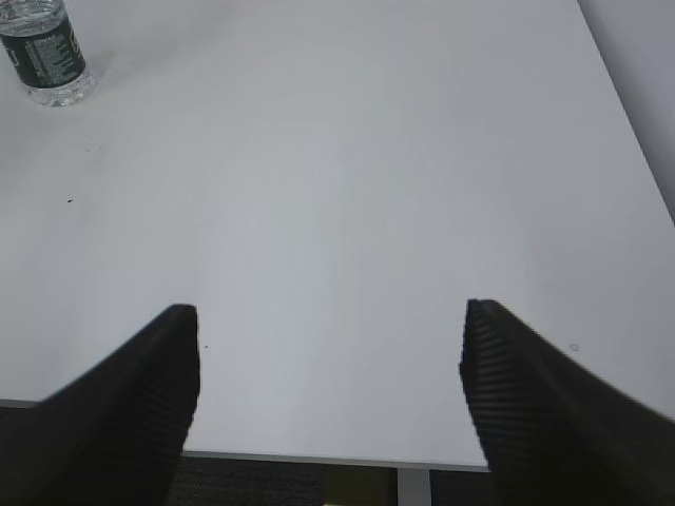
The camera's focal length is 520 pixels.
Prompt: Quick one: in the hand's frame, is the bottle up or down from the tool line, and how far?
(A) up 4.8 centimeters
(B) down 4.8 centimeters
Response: A

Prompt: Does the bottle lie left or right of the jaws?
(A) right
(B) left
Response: B

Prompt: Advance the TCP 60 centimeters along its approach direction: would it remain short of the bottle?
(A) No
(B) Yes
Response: A

